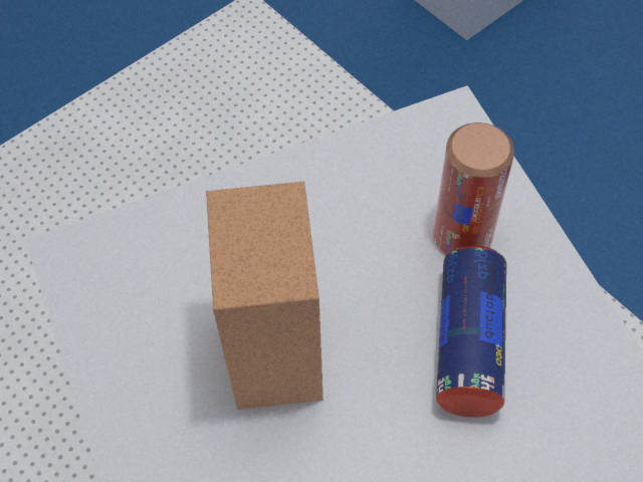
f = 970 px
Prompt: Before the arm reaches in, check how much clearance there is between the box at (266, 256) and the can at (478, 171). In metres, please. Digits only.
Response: 0.122

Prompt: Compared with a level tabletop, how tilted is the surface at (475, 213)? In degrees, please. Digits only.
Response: 90

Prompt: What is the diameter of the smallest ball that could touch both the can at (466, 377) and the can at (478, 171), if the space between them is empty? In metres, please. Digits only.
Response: 0.011

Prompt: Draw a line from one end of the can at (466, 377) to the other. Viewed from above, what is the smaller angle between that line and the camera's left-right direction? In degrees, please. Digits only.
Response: 84

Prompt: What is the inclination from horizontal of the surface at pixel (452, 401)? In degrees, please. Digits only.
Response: 89

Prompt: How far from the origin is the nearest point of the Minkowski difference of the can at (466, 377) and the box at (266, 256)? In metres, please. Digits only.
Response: 0.089

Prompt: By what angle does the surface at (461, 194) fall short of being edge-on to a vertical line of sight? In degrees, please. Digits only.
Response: 0

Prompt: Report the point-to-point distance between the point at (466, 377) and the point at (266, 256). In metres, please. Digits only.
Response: 0.195

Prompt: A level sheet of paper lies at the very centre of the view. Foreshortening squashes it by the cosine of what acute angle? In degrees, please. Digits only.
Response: 32

